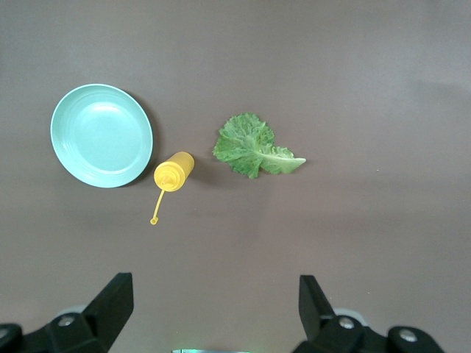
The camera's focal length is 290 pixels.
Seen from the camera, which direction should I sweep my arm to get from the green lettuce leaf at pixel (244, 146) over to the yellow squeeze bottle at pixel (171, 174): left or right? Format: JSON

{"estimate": "left"}

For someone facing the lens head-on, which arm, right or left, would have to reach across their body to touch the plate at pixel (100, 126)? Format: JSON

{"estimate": "left"}

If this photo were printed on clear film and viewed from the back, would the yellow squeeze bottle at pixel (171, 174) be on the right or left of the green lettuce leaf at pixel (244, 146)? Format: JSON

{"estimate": "right"}

